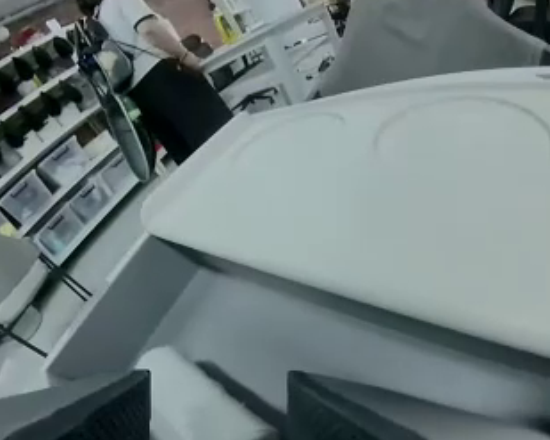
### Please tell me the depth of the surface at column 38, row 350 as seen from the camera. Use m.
1.09m

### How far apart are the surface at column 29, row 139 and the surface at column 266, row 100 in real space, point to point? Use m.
2.61m

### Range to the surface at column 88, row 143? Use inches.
93in

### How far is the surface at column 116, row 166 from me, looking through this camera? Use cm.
250cm

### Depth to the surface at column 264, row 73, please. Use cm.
132cm

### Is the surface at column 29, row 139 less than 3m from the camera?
yes

